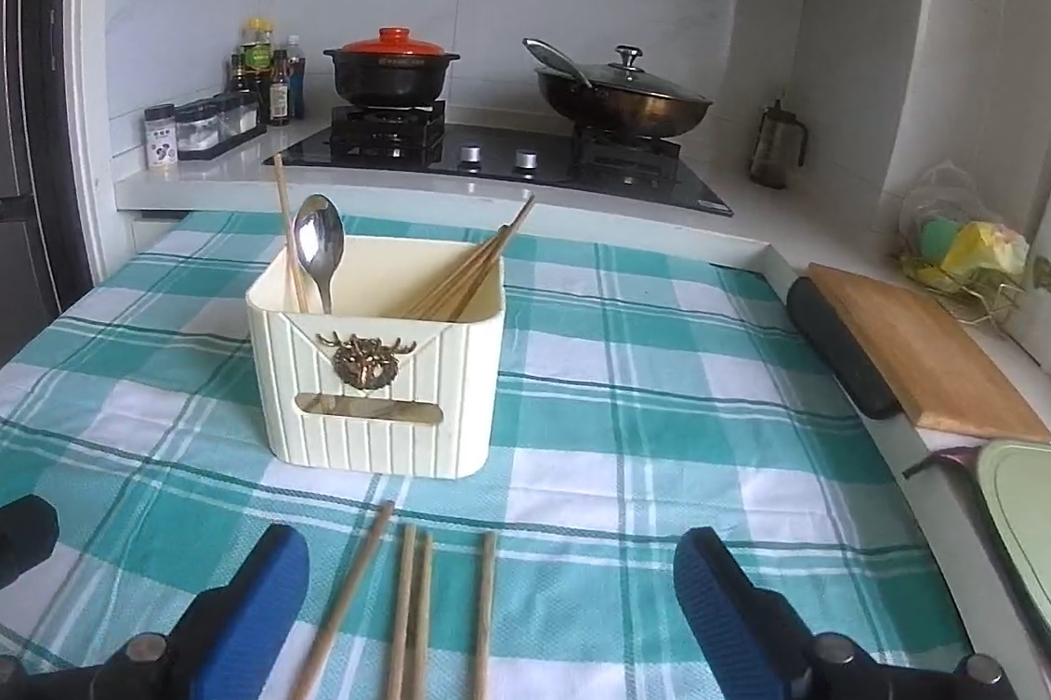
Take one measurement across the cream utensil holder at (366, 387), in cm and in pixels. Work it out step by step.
True size ≈ 15.4 cm
Opposite edges: (253, 347), (497, 362)
Size in pixels = √((497 - 253)² + (362 - 347)²) = 244 px
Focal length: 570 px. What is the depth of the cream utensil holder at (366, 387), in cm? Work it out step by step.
Distance from the camera = focal length × true size / size in pixels = 570 × 15.4 / 244 = 36.0 cm
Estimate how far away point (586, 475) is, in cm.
41.1
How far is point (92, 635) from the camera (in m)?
0.25
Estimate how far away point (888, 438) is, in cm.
42.1
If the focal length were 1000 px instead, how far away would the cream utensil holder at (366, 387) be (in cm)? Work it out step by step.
Distance from the camera = focal length × true size / size in pixels = 1000 × 15.4 / 244 = 63.1 cm
